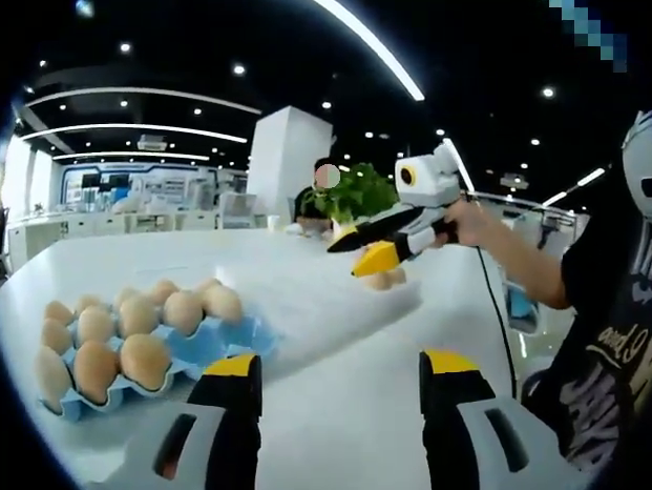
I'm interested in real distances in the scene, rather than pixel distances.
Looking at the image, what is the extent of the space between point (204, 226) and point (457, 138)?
15.774 feet

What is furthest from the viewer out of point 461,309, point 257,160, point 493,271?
point 257,160

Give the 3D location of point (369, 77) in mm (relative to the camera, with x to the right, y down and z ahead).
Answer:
(598, -2462, 2543)

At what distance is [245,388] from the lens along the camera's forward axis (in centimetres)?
7.3

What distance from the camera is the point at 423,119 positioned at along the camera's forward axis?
11.000 ft

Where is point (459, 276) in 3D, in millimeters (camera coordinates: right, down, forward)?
(395, 90, 572)

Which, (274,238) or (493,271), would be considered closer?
(493,271)

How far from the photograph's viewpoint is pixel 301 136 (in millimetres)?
3462

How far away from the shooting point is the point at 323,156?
12.664ft

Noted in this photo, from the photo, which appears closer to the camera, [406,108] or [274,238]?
[274,238]

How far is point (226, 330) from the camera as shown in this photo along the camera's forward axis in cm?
17.4

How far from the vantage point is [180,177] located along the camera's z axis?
5.440 m

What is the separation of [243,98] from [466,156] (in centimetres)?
497.4

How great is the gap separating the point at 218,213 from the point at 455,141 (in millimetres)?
4664

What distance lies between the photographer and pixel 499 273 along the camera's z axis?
0.647m

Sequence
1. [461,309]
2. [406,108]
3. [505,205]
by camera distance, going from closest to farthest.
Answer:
[461,309], [406,108], [505,205]

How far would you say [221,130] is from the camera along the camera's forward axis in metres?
4.435

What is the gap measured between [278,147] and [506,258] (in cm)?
360.7

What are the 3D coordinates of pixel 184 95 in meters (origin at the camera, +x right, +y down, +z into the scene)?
(-2.486, -2.605, 2.615)

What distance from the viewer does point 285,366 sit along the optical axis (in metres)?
0.181

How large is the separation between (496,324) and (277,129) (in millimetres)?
3894

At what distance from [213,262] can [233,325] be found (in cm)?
34.9

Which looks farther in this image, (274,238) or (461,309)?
(274,238)
